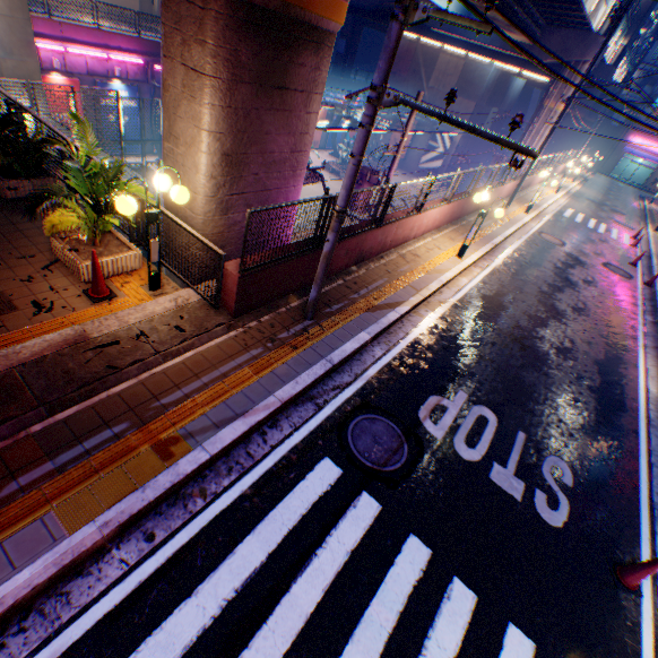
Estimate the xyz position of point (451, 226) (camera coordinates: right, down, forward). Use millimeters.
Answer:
(5017, -4191, 14859)

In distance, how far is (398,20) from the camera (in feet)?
14.9

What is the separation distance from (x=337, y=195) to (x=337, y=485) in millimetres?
5275

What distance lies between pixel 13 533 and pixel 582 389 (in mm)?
10721

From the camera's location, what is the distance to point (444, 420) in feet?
22.3

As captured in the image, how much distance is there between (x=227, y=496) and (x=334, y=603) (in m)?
1.76

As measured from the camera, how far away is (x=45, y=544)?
3639 mm

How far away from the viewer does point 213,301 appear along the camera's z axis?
6909 millimetres

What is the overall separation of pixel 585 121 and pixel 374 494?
61.2 meters

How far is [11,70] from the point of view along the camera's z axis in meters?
16.1

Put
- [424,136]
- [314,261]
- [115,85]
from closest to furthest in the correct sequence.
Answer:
[314,261] < [115,85] < [424,136]

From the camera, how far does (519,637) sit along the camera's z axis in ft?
14.4

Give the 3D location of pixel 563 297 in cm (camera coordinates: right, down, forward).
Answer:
(834, -111, 1293)

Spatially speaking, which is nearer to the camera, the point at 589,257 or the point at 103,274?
the point at 103,274

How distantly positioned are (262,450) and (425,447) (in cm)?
277

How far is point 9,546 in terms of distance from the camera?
355 centimetres

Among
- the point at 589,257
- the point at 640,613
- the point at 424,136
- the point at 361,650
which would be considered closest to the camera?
the point at 361,650

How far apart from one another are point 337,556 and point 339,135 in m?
46.6

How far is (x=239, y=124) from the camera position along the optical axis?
652 cm

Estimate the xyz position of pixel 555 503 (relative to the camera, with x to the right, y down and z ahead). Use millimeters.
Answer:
(3762, 2900, 6024)

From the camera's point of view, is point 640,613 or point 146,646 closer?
point 146,646

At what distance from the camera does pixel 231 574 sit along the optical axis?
4051 millimetres

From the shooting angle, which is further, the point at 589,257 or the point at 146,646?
the point at 589,257
